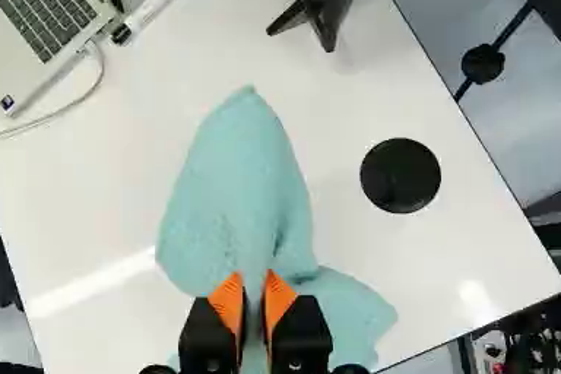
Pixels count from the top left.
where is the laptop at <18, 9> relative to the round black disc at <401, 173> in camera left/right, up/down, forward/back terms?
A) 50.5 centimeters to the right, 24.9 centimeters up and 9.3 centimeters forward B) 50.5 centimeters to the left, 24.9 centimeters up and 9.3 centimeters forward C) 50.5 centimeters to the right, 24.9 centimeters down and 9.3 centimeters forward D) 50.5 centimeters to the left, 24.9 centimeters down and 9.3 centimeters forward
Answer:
B
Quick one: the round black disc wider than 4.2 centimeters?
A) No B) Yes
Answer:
B
